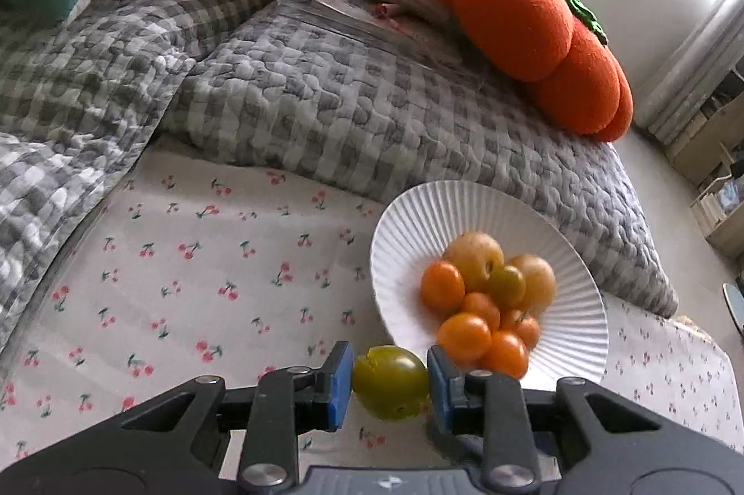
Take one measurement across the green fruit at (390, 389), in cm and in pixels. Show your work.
True size ≈ 2.7 cm
Edges: (390, 345), (390, 421)
Apparent size = 421 - 345 = 76 px
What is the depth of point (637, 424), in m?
0.07
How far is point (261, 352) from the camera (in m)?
0.26
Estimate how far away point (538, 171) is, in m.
0.38
